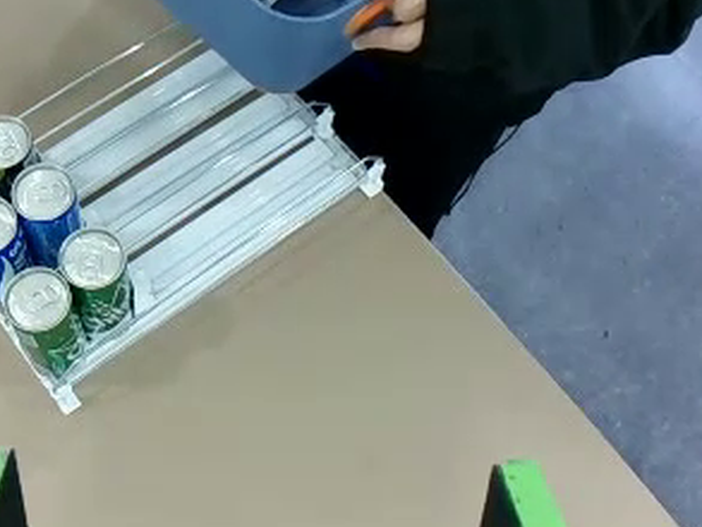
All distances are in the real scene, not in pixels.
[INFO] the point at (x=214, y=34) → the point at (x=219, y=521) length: 40.2 cm
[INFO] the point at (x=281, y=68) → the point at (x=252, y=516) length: 37.4 cm
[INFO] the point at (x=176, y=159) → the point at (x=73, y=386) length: 24.8 cm
